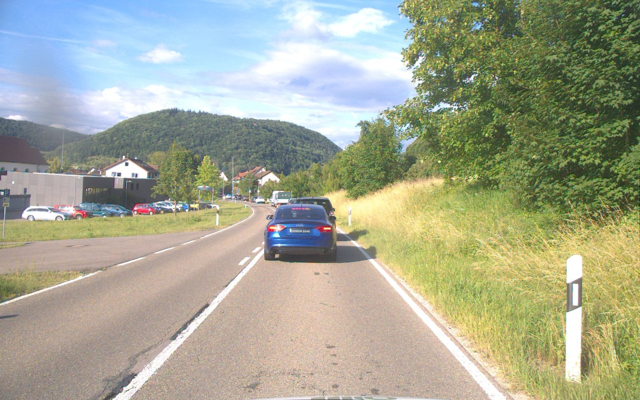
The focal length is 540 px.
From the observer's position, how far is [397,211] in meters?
28.4

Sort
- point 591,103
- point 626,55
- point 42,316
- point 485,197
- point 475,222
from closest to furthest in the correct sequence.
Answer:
1. point 42,316
2. point 626,55
3. point 591,103
4. point 475,222
5. point 485,197

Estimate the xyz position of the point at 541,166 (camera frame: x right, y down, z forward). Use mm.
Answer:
(6203, -833, 15434)

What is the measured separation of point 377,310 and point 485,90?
39.7 feet

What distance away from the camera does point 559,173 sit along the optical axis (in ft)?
47.4

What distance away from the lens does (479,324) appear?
6.16 m

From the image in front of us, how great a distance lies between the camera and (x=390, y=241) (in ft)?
55.9

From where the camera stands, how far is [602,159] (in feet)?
41.7

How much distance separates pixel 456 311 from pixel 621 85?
723 cm

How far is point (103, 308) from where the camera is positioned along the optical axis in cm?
736

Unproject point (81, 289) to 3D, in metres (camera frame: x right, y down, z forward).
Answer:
(-3.99, 1.44, 8.83)

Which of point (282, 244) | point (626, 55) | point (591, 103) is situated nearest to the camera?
point (626, 55)

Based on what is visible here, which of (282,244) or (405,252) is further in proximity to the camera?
(405,252)

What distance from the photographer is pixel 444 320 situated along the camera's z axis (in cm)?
701

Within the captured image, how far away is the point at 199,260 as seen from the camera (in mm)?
13031

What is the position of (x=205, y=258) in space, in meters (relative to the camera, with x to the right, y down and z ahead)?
(-3.07, 1.50, 13.79)

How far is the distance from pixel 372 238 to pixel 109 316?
44.8 feet

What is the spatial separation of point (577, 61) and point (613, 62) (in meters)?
1.40

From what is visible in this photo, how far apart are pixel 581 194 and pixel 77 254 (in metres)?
13.6

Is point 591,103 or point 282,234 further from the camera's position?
point 591,103

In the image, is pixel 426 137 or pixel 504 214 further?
pixel 426 137

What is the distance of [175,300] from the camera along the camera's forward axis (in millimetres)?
7957

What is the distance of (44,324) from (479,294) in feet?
19.6
